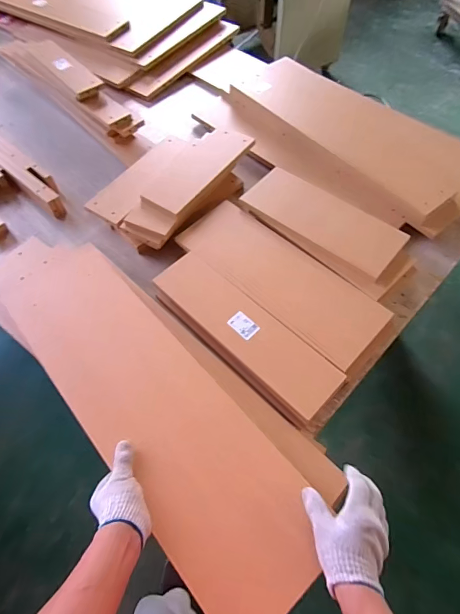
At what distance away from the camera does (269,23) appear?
236.0cm

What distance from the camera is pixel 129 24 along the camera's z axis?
1.370 metres

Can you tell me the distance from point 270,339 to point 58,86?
40.92 inches

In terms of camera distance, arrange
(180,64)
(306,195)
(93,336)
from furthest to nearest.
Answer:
(180,64)
(306,195)
(93,336)

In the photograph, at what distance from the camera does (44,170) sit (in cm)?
106.4

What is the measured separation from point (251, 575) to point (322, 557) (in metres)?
0.117

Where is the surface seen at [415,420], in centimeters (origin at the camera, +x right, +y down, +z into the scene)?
(70.6, 43.1, 145.3)

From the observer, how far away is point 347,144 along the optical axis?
107.1 centimetres

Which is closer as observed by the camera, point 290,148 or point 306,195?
point 306,195

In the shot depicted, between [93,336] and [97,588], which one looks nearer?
[97,588]

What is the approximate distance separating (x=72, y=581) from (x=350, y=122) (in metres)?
1.203

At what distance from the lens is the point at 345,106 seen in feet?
3.716

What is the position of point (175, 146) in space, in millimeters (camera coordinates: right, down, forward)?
(-152, -449, 1066)

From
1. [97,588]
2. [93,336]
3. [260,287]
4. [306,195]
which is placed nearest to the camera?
[97,588]

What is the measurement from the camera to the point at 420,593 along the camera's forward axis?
1.229m

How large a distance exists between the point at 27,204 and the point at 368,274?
3.031 feet

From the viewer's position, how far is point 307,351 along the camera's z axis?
767 mm

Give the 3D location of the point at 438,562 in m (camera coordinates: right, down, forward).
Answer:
(0.694, 0.849, 1.270)

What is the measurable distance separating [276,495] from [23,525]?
117.4 cm

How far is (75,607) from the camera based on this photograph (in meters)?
0.435

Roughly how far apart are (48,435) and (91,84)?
4.025ft

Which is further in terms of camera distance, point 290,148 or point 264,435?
point 290,148

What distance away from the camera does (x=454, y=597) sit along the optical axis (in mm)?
1222
